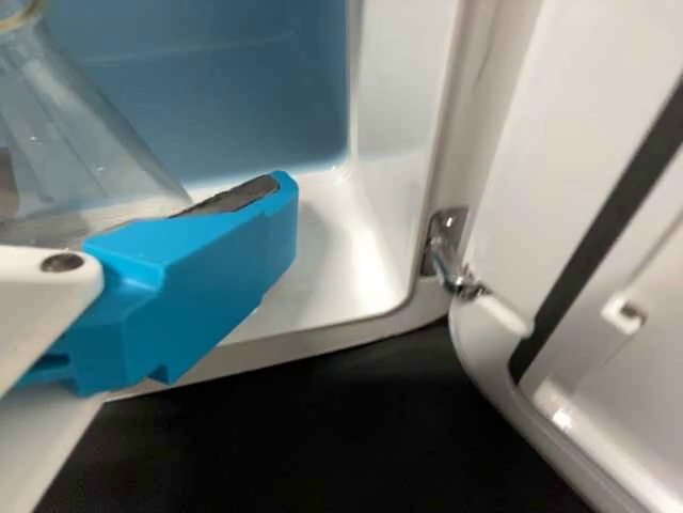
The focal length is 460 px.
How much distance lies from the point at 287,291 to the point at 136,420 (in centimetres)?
6.2

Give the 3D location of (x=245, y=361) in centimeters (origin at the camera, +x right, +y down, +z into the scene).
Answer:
(-3.1, 3.5, 15.2)

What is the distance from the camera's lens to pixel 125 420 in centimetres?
14.8

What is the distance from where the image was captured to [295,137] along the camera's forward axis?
18.8 centimetres

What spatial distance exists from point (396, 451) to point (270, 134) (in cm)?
12.5

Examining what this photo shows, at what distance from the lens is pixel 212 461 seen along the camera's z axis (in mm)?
139

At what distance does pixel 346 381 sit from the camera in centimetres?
15.4

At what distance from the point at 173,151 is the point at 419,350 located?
0.120 meters

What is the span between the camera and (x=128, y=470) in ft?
0.453

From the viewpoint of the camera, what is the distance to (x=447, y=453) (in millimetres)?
138

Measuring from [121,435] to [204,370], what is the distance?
31 mm

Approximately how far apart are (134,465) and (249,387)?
1.52 inches

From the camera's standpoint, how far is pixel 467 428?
0.142 m

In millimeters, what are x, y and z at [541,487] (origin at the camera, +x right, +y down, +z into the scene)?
(54, 63, 128)

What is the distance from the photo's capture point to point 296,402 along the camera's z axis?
0.493 feet

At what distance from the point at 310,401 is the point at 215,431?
30mm

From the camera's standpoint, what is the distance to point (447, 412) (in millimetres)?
147

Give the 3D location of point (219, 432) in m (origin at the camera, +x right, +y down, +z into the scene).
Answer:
(-0.038, 0.055, 0.145)
